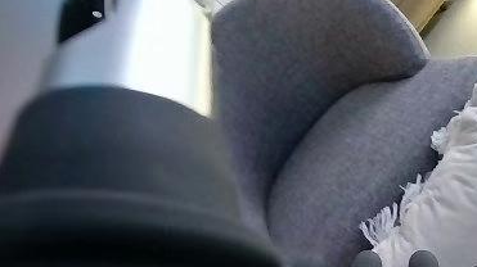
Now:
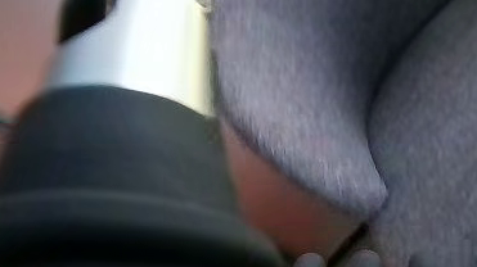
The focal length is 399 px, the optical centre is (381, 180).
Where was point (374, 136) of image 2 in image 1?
[270, 207]
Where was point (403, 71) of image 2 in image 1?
[293, 158]
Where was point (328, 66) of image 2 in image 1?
[232, 158]
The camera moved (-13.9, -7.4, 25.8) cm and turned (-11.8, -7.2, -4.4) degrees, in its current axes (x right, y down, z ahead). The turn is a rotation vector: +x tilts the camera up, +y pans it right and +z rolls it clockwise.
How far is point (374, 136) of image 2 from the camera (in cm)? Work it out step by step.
Same point in image 1: (270, 207)
Lens distortion: small
Corrected for the turn = (270, 207) rotated by (11.8, 7.2, 4.4) degrees = (323, 118)
Disparity in x = 323 - 374 = -51 px
Pixels from centre = 323 - 381 = -58 px
Depth = (focal length * move right - pixels from centre * move ahead) / disparity = (399 * (-13.9) - (-58) * 25.8) / (-51) = (-5546.1 - (-1496.4)) / (-51) = -4049.7 / (-51) = 79.4 cm
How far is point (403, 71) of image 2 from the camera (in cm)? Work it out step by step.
Same point in image 1: (293, 158)
Lens distortion: small
Corrected for the turn = (293, 158) rotated by (11.8, 7.2, 4.4) degrees = (348, 70)
Disparity in x = 348 - 403 = -55 px
Pixels from centre = 348 - 381 = -33 px
Depth = (focal length * move right - pixels from centre * move ahead) / disparity = (399 * (-13.9) - (-33) * 25.8) / (-55) = (-5546.1 - (-851.4)) / (-55) = -4694.7 / (-55) = 85.4 cm
